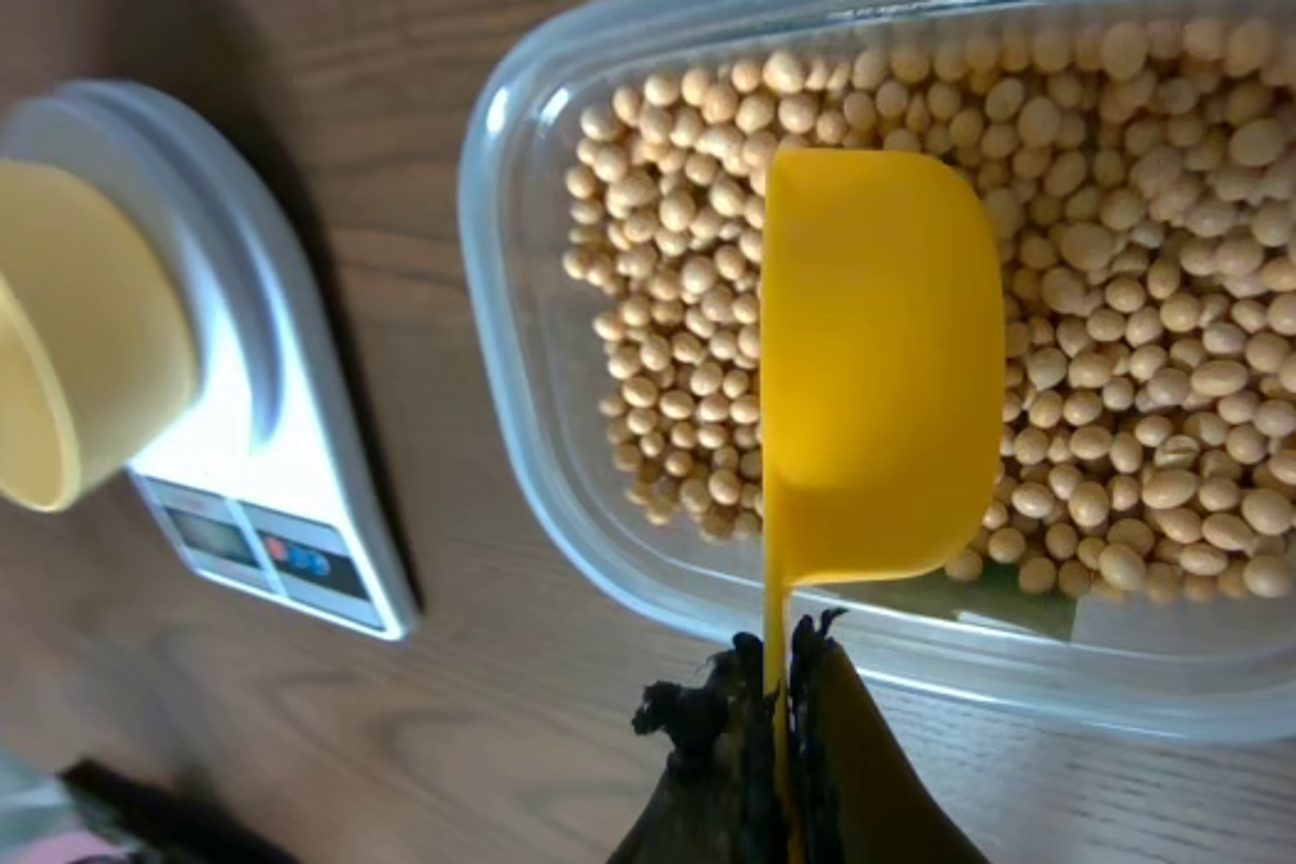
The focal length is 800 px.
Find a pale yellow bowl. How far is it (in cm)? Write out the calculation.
Location: (87, 366)
Edge pixels: (86, 186), (86, 492)
Apparent span = 492 − 186 = 306 px
Physical span ≈ 9.6 cm
Distance = focal length × physical span / apparent span = 800 × 9.6 / 306 = 25.1 cm
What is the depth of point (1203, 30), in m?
0.109
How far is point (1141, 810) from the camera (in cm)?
21.7
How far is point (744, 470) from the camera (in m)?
0.166
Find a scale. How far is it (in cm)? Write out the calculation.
Location: (253, 475)
Edge pixels: (96, 82), (327, 620)
Apparent span = √((327 − 96)² + (620 − 82)²) = 585 px
Physical span ≈ 22.0 cm
Distance = focal length × physical span / apparent span = 800 × 22.0 / 585 = 30.1 cm
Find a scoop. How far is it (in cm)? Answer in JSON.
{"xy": [882, 341], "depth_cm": 10.1}
